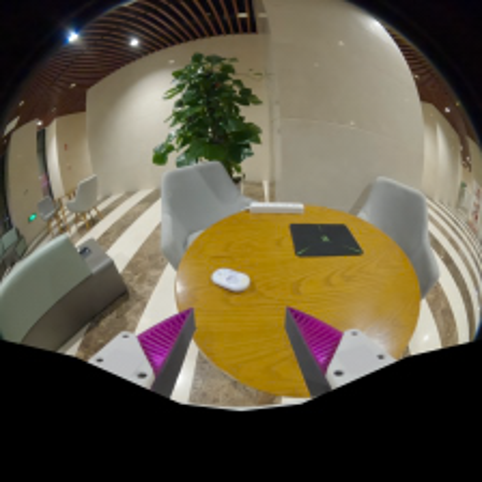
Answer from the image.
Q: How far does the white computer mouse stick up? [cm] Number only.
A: 2.4
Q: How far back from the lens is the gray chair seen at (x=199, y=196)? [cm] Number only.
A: 132.3
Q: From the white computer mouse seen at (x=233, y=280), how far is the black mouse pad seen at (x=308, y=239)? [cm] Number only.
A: 32.2
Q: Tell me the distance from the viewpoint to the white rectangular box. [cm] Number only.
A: 82.6
